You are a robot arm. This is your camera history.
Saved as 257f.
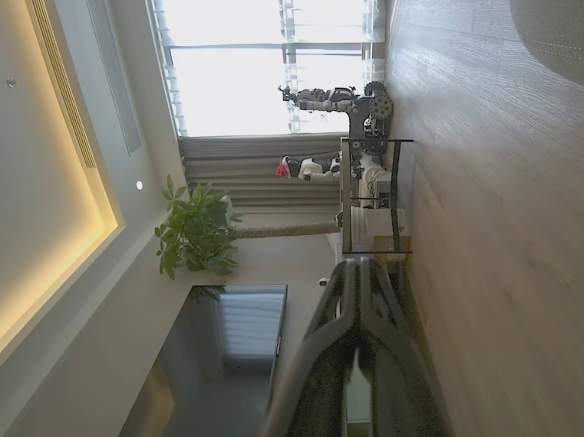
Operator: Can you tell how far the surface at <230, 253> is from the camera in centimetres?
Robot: Along the camera's viewing axis, the surface at <230, 253> is 396 centimeters out.
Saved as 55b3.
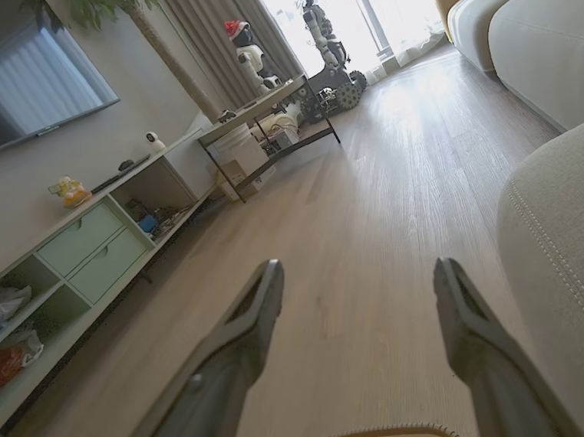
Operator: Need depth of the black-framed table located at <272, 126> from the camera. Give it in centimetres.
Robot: The camera is separated from the black-framed table located at <272, 126> by 323 centimeters.
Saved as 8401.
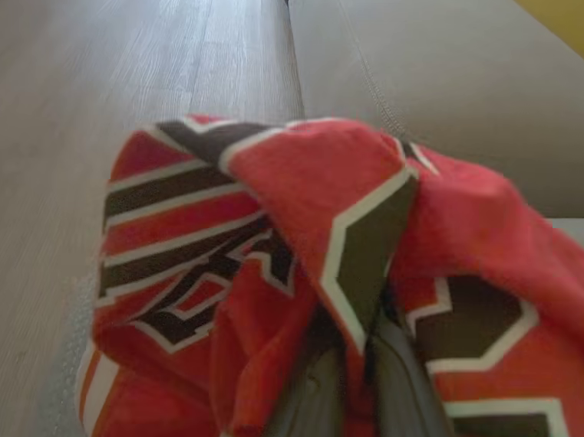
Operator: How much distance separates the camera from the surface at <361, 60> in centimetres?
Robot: The picture puts the surface at <361, 60> at a depth of 57 centimeters.
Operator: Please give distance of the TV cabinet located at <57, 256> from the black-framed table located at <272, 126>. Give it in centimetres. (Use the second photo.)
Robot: Going straight from the TV cabinet located at <57, 256> to the black-framed table located at <272, 126> covers 195 centimeters.
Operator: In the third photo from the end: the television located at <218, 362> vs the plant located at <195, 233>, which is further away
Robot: From the camera's viewpoint, the farther of the television located at <218, 362> and the plant located at <195, 233> is the plant.
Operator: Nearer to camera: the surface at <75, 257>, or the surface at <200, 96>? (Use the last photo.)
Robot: Between the surface at <75, 257> and the surface at <200, 96>, the one closer to the camera is the surface at <75, 257>.
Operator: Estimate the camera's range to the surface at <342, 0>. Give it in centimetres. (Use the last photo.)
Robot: The estimated depth of the surface at <342, 0> from the camera is 73 centimeters.
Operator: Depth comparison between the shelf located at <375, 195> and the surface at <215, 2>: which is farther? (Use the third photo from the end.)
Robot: Between the surface at <215, 2> and the shelf located at <375, 195>, the one that lies farther from the camera is the surface at <215, 2>.
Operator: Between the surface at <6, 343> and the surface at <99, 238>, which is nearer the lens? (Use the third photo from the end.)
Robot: When the surface at <99, 238> and the surface at <6, 343> are compared by distance to the camera, the closer is the surface at <6, 343>.
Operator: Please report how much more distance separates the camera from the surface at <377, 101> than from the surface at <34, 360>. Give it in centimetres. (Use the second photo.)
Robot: The surface at <377, 101> sits deeper in the scene than the surface at <34, 360>, by 141 centimeters.
